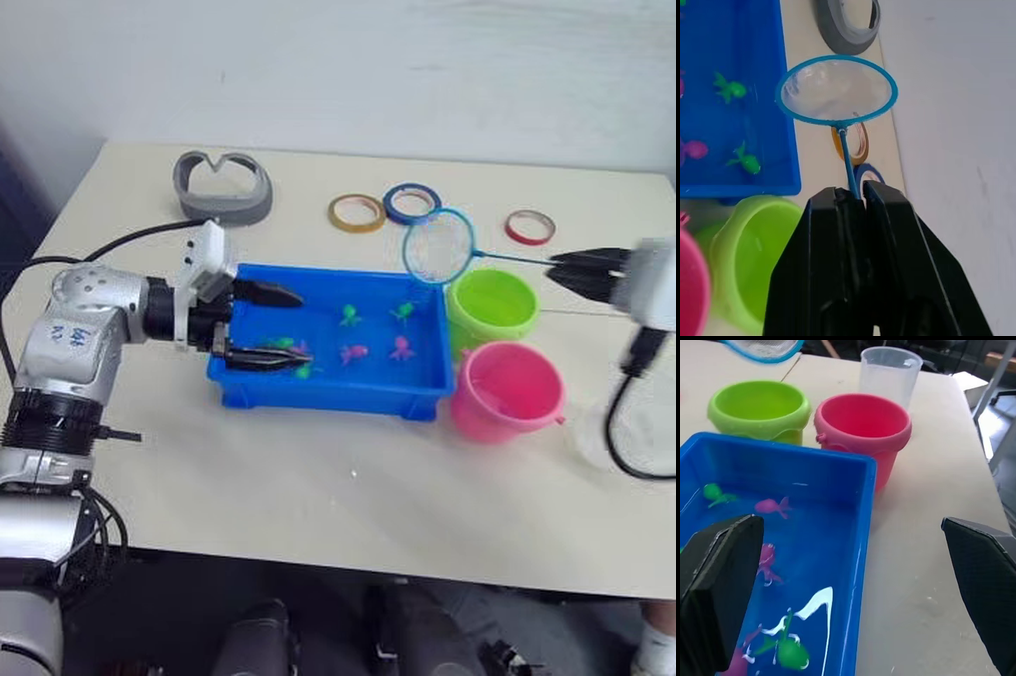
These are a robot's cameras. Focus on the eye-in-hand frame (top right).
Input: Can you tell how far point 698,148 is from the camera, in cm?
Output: 29 centimetres
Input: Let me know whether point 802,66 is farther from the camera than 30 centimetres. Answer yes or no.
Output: no
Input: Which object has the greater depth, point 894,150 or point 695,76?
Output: point 894,150
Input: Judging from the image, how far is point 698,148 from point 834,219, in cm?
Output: 25 centimetres
